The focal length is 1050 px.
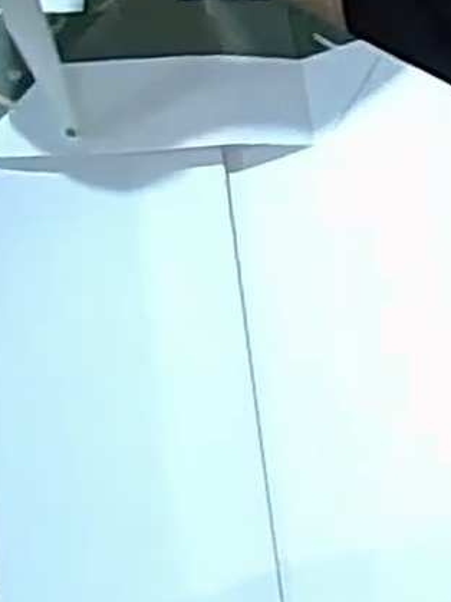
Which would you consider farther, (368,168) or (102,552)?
(368,168)

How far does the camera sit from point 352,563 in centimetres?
32.0

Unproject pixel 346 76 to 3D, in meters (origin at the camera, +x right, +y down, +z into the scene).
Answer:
(0.041, -0.075, 0.358)

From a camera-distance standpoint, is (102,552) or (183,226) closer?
(102,552)

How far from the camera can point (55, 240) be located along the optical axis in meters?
0.34

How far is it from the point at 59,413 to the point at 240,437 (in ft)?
0.19

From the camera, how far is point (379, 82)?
35.4cm

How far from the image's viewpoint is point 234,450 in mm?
337

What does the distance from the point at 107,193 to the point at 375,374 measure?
105 mm

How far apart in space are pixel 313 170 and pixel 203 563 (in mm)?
135

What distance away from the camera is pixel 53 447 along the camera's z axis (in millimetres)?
331

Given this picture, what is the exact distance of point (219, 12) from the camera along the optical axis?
1.191 feet

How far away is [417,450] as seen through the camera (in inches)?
13.07

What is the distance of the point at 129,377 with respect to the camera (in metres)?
0.34

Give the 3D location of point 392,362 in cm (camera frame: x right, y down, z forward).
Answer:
(5.5, 2.0, 34.4)

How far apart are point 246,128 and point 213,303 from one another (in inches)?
2.30

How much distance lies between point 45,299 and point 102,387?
0.109 ft

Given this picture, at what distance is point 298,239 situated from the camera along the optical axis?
14.06 inches

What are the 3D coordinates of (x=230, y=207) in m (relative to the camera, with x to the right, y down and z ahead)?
(0.002, -0.031, 0.357)

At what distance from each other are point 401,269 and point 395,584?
0.10 metres
